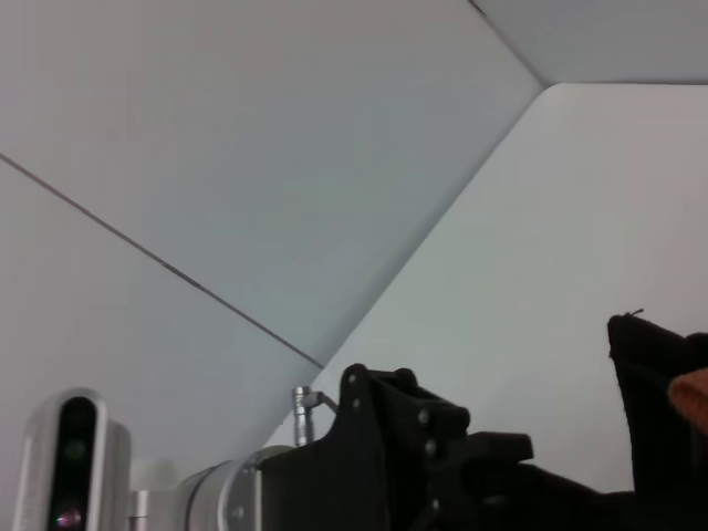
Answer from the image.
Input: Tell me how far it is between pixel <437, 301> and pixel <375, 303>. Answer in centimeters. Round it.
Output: 12 cm
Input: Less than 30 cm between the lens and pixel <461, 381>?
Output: Nope
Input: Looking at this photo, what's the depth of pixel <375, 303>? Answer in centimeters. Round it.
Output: 76 cm
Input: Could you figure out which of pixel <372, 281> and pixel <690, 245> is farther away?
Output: Pixel <372, 281>
